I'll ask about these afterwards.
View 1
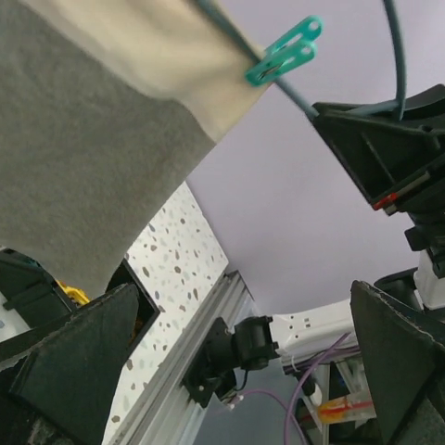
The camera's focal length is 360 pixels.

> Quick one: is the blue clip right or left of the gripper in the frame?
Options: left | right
right
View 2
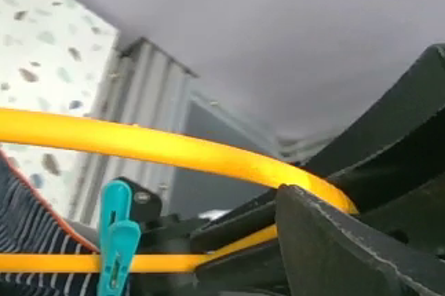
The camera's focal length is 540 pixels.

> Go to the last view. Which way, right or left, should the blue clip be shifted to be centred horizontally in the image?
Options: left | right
right
